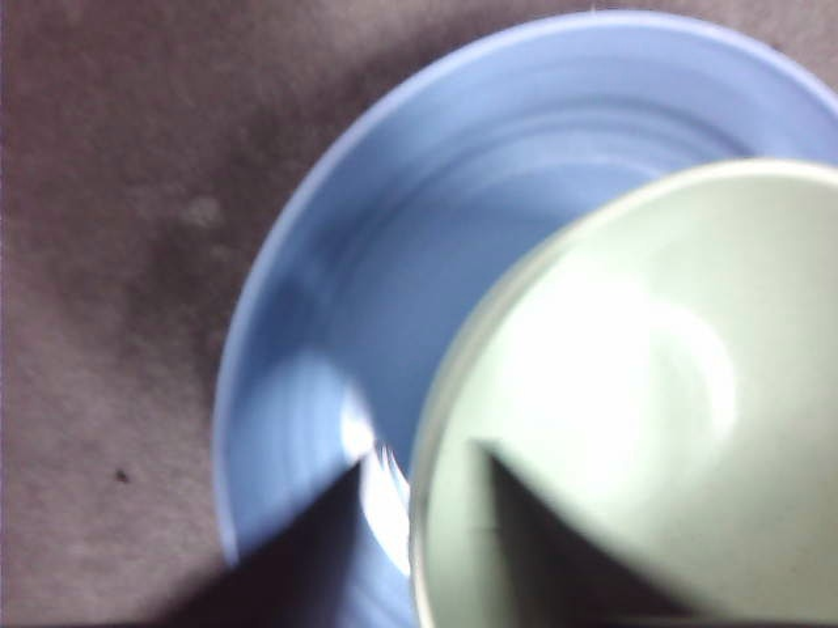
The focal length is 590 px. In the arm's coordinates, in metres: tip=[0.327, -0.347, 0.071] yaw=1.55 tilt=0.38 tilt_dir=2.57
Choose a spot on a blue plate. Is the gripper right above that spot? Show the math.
Blue plate: pixel (557, 114)
Going straight down, the gripper lands at: (433, 457)
Offset right in the image ≈ 0.042 m
Offset up in the image ≈ 0.083 m
Image right, in the arm's axes = (cos(yaw), sin(yaw)) = (cos(1.55), sin(1.55)) = (0.021, 1.000)
Image up, in the arm's axes = (-sin(yaw), cos(yaw)) = (-1.000, 0.021)
Move = offset right × image right + offset up × image up = 0.042 × (0.021, 1.000) + 0.083 × (-1.000, 0.021) = (-0.082, 0.044) m
New position = tip + move = (0.327, -0.347) + (-0.082, 0.044) = (0.245, -0.303) m
Distance to move = √((-0.082)² + 0.044²) = 0.093 m
Lined up (within 0.02 m)? 0.093 ≥ 0.02, so no
